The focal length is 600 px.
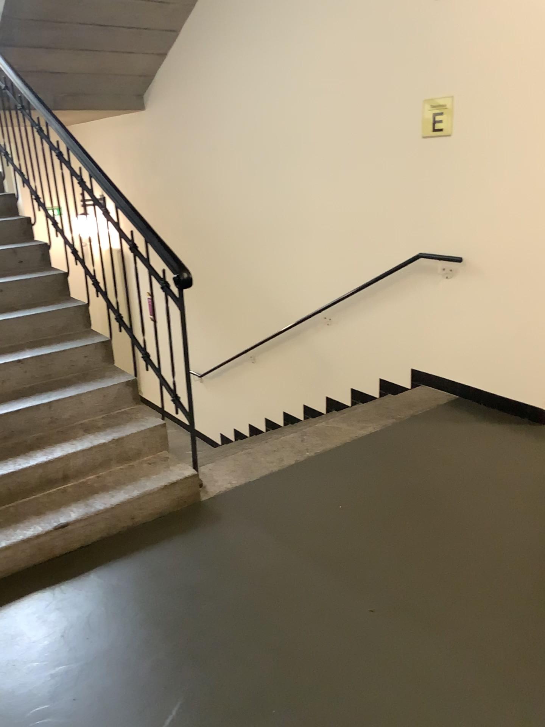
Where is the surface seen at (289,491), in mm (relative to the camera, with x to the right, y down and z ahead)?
(87, 647, 2873)

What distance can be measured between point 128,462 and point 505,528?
1.69m

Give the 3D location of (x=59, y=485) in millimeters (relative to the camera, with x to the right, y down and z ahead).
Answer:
(-941, 578, 2678)

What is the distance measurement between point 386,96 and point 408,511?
263 cm

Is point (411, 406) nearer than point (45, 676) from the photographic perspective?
No

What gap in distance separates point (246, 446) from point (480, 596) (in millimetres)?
1494

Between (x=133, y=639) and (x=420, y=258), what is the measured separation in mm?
2885

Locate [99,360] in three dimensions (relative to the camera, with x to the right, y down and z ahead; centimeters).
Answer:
(-94, 3, 329)

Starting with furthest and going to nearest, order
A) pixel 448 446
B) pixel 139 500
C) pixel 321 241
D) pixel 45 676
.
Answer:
pixel 321 241 > pixel 448 446 > pixel 139 500 > pixel 45 676

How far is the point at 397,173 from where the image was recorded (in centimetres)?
391

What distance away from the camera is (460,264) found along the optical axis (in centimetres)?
368

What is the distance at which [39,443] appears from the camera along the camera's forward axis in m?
2.78

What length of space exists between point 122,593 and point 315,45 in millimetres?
3791

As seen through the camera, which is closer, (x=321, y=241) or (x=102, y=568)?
(x=102, y=568)

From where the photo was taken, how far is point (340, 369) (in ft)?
15.5

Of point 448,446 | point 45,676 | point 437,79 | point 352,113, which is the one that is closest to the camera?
point 45,676

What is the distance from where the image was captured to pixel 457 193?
358cm

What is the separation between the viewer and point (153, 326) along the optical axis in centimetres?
310

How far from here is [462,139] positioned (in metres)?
3.46

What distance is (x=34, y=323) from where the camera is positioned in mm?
3393

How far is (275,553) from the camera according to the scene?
2.41m

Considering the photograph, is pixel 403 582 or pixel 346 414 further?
pixel 346 414

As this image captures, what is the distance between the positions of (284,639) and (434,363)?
247 centimetres
